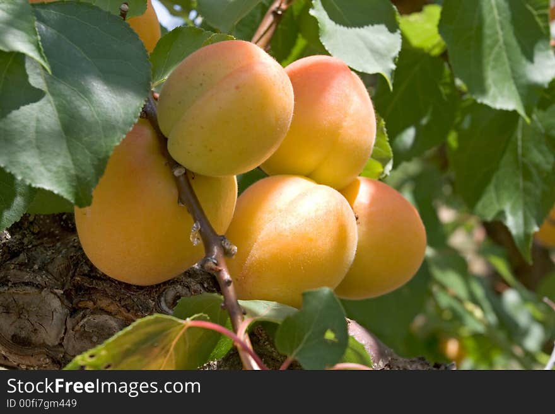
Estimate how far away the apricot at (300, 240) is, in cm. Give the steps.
Edges: (291, 174), (291, 306)
Actual size ≈ 4.3 cm
Size in pixels = 306 − 174 = 132 px
Focal length ≈ 1640 px
Depth = focal length × actual size / size in pixels = 1640 × 4.3 / 132 = 53.4 cm
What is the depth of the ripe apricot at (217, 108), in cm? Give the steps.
Edges: (157, 106), (294, 106)
Actual size ≈ 4.3 cm
Size in pixels = 294 − 157 = 137 px
Depth = focal length × actual size / size in pixels = 1640 × 4.3 / 137 = 51.5 cm
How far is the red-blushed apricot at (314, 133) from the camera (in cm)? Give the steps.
Edges: (341, 61), (311, 179)
Actual size ≈ 4.2 cm
Size in pixels = √((341 − 311)² + (179 − 61)²) = 122 px
Depth = focal length × actual size / size in pixels = 1640 × 4.2 / 122 = 56.5 cm
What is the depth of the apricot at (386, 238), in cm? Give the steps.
Edges: (361, 176), (361, 299)
Actual size ≈ 4.3 cm
Size in pixels = 299 − 176 = 123 px
Depth = focal length × actual size / size in pixels = 1640 × 4.3 / 123 = 57.3 cm
